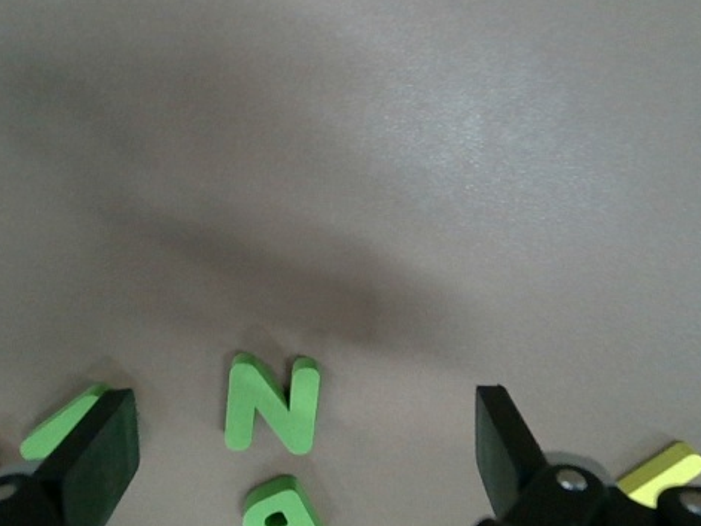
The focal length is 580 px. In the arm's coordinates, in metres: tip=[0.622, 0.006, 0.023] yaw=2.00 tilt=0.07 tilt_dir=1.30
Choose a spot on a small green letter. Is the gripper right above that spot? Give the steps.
Small green letter: at (255, 392)
Going straight down, the gripper lands at: (307, 356)
Gap right in the picture ≈ -0.017 m
Gap up in the picture ≈ -0.011 m
Picture right, in the arm's axes = (cos(yaw), sin(yaw)) = (cos(2.00), sin(2.00)) = (-0.416, 0.909)
Picture up, in the arm's axes = (-sin(yaw), cos(yaw)) = (-0.909, -0.416)
Move = gap right · picture right + gap up · picture up = -0.017 · (-0.416, 0.909) + (-0.011) · (-0.909, -0.416) = (0.017, -0.011) m
New position = tip + move = (0.622, 0.006) + (0.017, -0.011) = (0.639, -0.005) m
Distance to move = √(0.017² + (-0.011)²) = 0.02025 m
Lined up (within 0.02 m)? 0.02025 ≥ 0.02, so no
